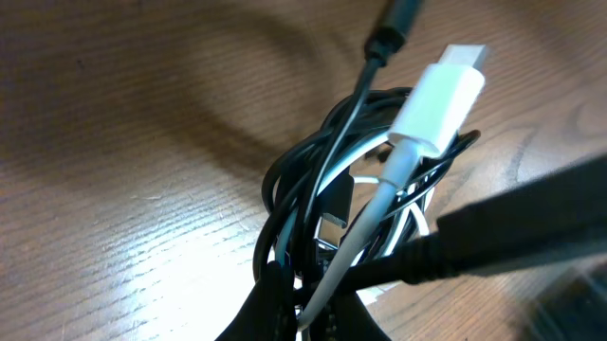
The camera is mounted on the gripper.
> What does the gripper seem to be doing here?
It seems to be gripping or handling a tangled bundle of cables.
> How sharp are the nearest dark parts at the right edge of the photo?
They are blurry and out of focus.
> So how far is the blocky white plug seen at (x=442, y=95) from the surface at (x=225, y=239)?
The straight-line distance between the blocky white plug seen at (x=442, y=95) and the surface at (x=225, y=239) is 137mm.
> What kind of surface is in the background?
It is a brown surface with a wood grain look.
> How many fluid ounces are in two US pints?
There are 32 US fluid ounces in two US pints.
